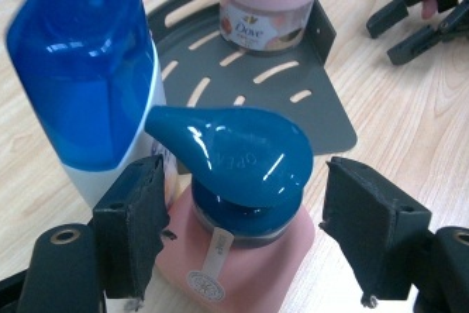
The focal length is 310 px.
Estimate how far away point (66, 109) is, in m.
0.084
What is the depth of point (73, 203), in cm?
23.1
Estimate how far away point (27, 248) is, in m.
0.214
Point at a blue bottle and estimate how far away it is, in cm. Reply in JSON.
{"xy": [80, 45], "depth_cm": 7.8}
